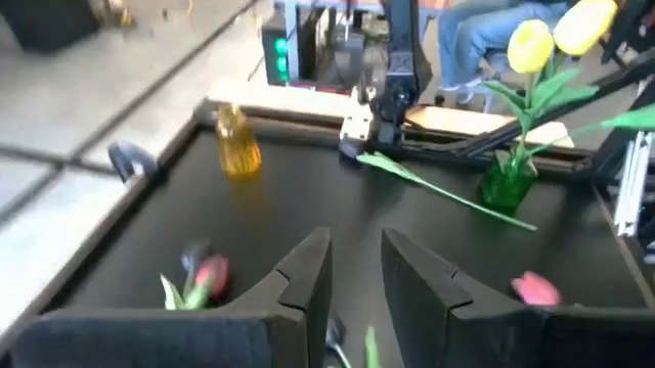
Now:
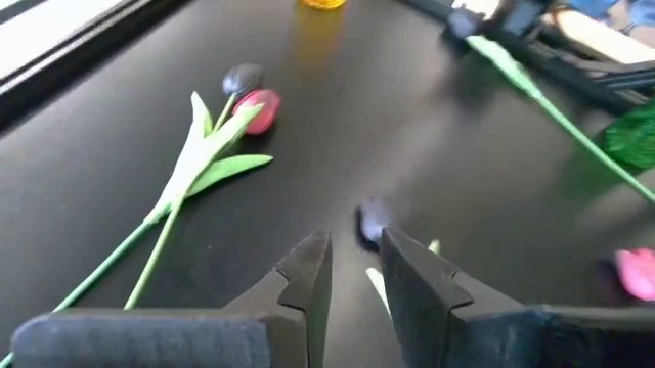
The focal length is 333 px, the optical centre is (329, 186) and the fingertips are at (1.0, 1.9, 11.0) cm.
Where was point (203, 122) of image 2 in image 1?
[173, 296]
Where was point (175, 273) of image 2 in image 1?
out of view
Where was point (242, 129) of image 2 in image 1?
[204, 295]
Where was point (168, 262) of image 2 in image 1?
out of view
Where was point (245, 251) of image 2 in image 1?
out of view
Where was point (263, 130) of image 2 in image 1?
[222, 289]
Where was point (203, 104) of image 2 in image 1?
[169, 281]
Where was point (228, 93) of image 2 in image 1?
[187, 269]
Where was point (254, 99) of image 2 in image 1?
[207, 268]
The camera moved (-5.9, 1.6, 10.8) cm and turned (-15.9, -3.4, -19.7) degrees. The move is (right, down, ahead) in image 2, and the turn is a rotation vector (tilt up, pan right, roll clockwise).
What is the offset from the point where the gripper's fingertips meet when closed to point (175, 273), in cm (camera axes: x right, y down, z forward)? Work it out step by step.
Match in image 1: out of view, so can't triangulate
Depth by eye ≈ 25.5 cm
Right of the camera = (x − centre x) × depth / focal length = (175 − 329) × 25.5 / 333 = -11.8 cm
Down from the camera = (y − centre y) × depth / focal length = (273 − 186) × 25.5 / 333 = 6.7 cm
From the fingertips = (right, down, depth) − fingertips = (-11.8, 6.7, 25.5) − (1.0, 1.9, 11.0) = (-12.8, 4.8, 14.5) cm
Between the fingers? no
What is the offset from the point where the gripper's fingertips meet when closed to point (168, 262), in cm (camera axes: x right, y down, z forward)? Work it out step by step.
Match in image 1: out of view, so can't triangulate
Depth by eye ≈ 25.7 cm
Right of the camera ≈ -12.6 cm
Down from the camera ≈ 5.9 cm
From the fingertips = (right, down, depth) − fingertips = (-12.6, 5.9, 25.7) − (1.0, 1.9, 11.0) = (-13.6, 4.0, 14.7) cm
Between the fingers? no
